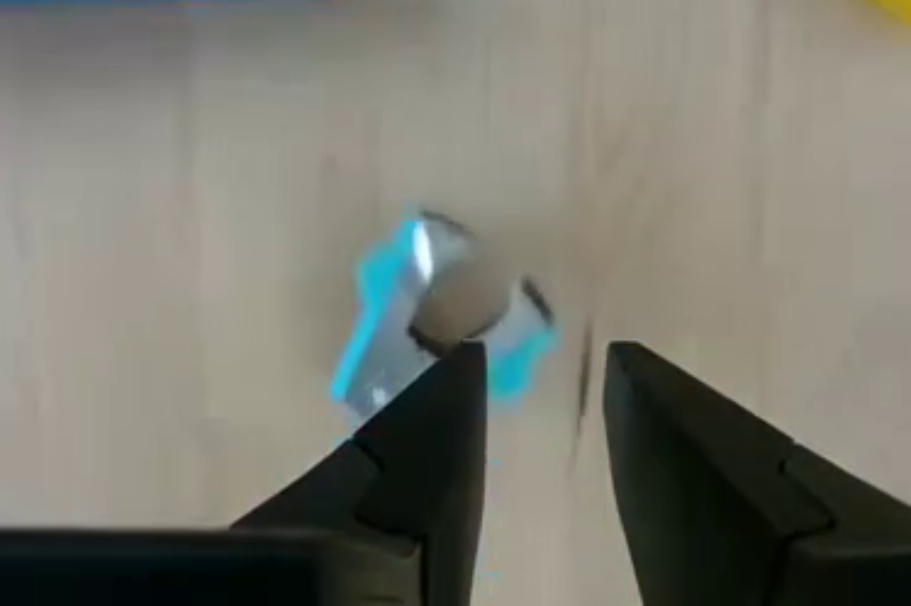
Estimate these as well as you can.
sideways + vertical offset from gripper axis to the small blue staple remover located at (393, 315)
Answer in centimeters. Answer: 3.0 cm left; 3.1 cm down.
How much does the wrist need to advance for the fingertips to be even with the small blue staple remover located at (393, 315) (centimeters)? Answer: 8.5 cm.
